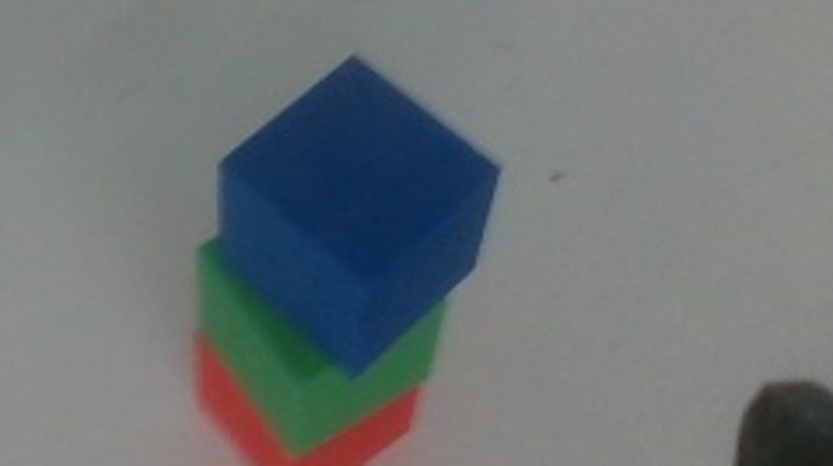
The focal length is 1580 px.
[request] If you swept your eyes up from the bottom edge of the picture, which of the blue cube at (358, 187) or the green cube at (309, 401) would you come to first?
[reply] the green cube
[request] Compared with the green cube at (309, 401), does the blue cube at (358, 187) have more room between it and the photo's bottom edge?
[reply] yes
